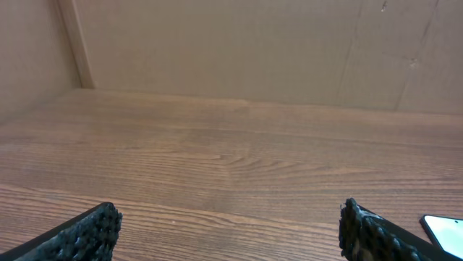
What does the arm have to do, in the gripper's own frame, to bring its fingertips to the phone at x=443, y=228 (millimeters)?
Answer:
Measured from the fingertips in the tool frame, the phone at x=443, y=228 lies 252 millimeters to the right, 154 millimeters down and 129 millimeters forward.
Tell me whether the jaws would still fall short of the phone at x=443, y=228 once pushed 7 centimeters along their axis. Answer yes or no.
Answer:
Yes
